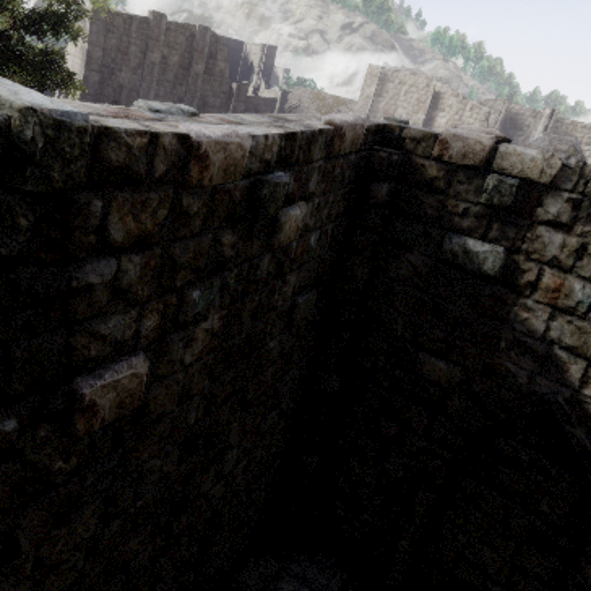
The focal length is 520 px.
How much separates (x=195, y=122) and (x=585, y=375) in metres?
5.59

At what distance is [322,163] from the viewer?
205 inches

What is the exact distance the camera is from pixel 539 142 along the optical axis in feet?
21.0

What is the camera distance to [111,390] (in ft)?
11.0

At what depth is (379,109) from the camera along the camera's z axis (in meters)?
47.5

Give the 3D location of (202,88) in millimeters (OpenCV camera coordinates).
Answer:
(-8600, -19101, 44963)

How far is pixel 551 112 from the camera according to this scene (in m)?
49.9

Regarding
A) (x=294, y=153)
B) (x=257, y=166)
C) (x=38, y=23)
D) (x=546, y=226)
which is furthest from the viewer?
(x=38, y=23)

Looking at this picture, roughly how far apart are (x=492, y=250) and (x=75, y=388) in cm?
522

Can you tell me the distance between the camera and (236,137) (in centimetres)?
336

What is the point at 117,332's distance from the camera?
329 cm

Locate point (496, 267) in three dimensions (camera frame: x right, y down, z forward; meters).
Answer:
(2.37, -0.40, 6.67)

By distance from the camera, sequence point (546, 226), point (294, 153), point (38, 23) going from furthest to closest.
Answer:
1. point (38, 23)
2. point (546, 226)
3. point (294, 153)

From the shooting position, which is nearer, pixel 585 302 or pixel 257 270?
pixel 257 270

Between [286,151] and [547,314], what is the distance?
409 cm

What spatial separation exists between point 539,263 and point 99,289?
213 inches

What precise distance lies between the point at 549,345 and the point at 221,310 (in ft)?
14.1

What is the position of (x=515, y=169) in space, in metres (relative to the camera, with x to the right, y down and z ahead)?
(2.55, -1.52, 6.35)

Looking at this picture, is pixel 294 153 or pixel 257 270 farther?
pixel 257 270

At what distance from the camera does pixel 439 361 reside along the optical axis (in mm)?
7399

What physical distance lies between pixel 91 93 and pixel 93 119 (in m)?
43.4

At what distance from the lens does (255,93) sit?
52931mm

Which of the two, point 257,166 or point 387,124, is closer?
point 257,166
